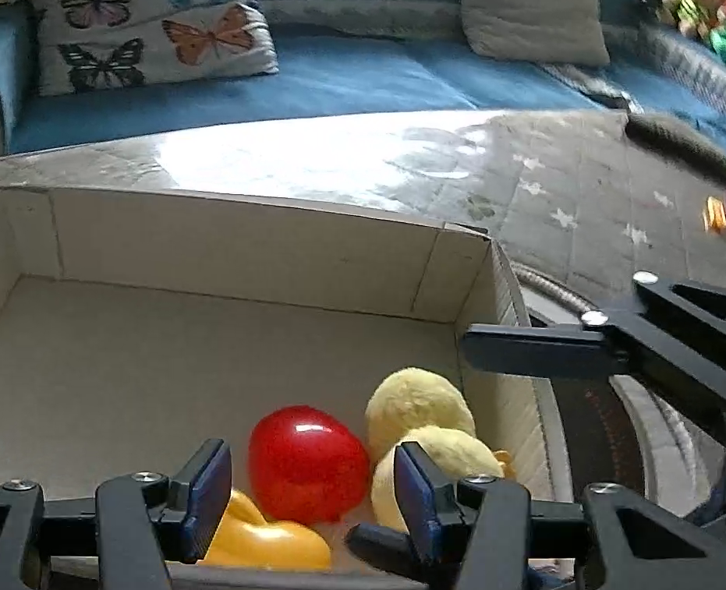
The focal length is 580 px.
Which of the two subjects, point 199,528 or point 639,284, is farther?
point 639,284

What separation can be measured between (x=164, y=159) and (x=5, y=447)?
0.279 meters

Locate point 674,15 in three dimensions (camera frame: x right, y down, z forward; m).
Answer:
(1.318, -1.162, 1.972)

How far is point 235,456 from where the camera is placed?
258 millimetres

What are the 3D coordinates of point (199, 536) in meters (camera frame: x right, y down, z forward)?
(-0.031, 0.047, 0.104)

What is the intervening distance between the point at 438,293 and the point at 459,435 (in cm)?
12.4

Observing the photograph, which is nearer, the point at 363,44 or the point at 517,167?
the point at 517,167

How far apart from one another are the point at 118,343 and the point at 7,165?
0.823ft

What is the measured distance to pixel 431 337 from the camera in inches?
13.13

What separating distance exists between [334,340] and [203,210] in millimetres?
100

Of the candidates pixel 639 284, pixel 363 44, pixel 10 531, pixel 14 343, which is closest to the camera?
pixel 10 531

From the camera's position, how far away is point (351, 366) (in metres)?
0.309

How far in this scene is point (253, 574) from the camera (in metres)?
0.158

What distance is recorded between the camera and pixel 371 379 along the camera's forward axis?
305mm

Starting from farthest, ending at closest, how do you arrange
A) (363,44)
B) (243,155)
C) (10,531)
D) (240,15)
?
(363,44), (240,15), (243,155), (10,531)

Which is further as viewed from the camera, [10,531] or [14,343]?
[14,343]

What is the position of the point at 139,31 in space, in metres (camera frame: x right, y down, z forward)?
(-0.537, -0.658, 1.254)

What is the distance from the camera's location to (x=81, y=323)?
0.971 feet

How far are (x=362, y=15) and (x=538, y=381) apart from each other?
1752mm

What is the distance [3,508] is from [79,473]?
174 millimetres

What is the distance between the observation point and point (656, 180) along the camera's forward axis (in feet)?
1.834

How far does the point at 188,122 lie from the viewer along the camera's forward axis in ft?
3.805

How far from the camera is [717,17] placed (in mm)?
1832
